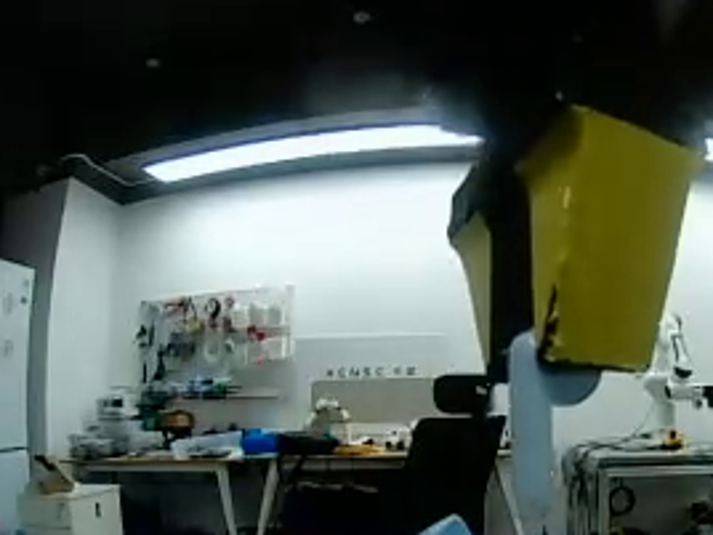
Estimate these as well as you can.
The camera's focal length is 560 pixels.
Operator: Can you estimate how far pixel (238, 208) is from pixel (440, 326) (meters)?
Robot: 1.60 m.
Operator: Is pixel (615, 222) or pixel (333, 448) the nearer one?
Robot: Pixel (615, 222).
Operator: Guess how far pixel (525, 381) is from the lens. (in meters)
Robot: 0.09 m.
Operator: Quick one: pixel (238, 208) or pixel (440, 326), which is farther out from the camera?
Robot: Pixel (238, 208).
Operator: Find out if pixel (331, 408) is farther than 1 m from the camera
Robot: Yes.
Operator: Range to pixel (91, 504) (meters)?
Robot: 2.34 m.
